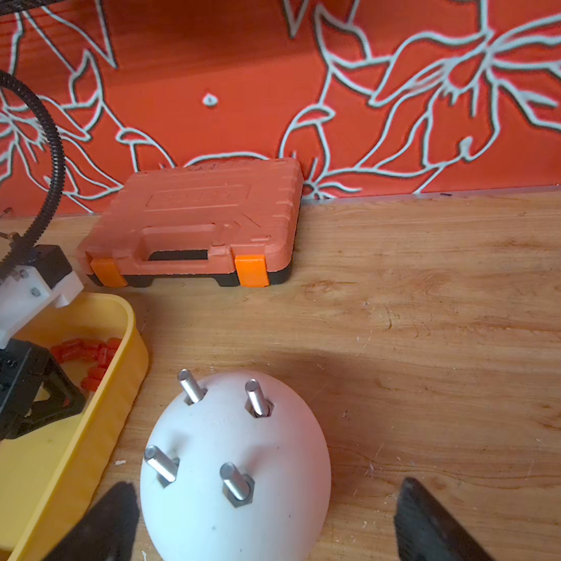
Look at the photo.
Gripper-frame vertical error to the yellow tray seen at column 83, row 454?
132 mm down.
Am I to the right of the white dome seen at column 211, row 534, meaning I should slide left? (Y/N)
Y.
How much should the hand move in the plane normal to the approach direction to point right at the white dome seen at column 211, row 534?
27 mm left / 77 mm down.
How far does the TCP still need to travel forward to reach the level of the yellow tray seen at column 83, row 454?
127 mm.
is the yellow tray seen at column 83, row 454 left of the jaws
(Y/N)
Y.
